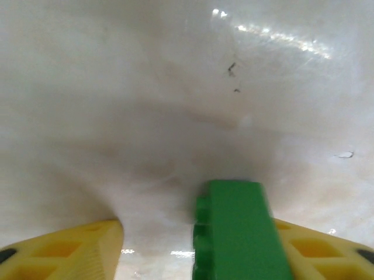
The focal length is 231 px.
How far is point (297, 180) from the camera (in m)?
0.088
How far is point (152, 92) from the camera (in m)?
0.061
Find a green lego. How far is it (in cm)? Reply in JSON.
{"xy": [242, 227], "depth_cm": 6.3}
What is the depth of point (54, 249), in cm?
6.8
